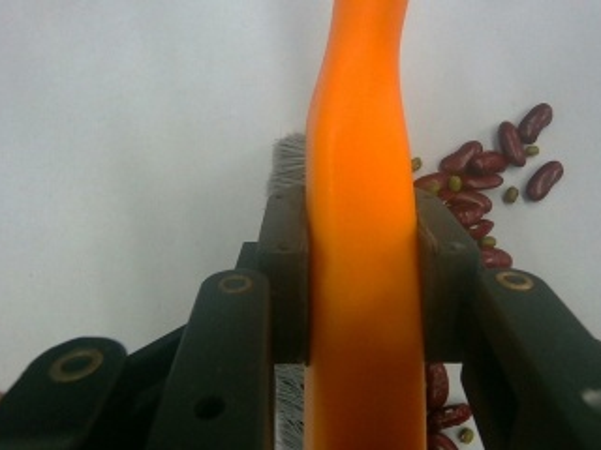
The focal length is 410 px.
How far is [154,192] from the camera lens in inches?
6.16

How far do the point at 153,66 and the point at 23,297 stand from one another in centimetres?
10.1

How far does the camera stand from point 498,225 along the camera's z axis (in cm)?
13.7

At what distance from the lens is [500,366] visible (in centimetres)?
6.0

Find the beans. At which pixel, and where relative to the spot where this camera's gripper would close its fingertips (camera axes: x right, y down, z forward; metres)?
(489, 179), offset (0.051, -0.022, 0.026)

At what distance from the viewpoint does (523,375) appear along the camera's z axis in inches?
2.07

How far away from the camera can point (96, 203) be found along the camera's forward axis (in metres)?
0.159

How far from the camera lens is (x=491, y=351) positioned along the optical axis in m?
0.064

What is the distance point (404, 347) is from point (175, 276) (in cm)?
10.0

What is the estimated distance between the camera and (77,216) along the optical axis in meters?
0.159

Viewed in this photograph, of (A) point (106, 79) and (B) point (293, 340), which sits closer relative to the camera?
(B) point (293, 340)

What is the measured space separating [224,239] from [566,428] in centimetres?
12.2

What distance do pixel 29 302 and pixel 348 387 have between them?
0.451ft

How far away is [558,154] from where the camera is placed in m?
0.138

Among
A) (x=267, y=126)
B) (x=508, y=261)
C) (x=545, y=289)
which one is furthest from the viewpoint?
(x=267, y=126)

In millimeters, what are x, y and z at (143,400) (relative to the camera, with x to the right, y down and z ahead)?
(-24, 27, 63)

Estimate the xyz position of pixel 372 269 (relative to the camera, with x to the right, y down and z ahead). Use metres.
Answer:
(0.013, 0.008, 0.074)

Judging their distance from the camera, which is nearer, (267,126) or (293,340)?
(293,340)
